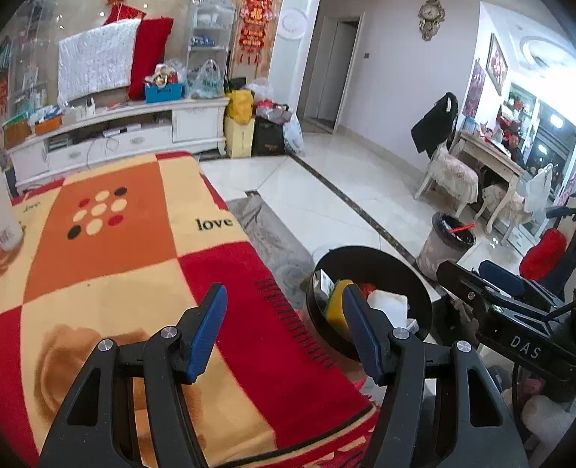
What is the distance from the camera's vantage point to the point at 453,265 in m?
0.13

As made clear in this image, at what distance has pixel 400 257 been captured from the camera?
1.16 meters

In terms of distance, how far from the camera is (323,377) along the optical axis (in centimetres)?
18.6

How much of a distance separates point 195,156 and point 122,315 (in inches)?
67.20

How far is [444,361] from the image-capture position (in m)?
0.06

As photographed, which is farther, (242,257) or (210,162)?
(210,162)

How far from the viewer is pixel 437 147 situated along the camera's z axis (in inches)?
62.14

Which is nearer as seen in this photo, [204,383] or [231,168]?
[204,383]

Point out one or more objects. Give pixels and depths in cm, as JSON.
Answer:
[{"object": "white TV cabinet", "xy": [137, 134], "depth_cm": 128.8}, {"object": "bin", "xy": [373, 272], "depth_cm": 39.6}]

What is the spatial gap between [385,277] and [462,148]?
236.7 cm

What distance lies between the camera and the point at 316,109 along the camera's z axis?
368.1 cm

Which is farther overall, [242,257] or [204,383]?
[242,257]

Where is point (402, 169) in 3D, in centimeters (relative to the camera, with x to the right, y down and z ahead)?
(135.6, -75.7, 241.3)

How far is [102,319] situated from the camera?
0.17m

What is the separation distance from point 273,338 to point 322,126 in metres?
3.69

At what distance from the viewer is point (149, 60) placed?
1.16 m

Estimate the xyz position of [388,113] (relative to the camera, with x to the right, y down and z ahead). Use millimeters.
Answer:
(1253, -1487, 2391)

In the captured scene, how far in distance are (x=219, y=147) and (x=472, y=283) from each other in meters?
1.89
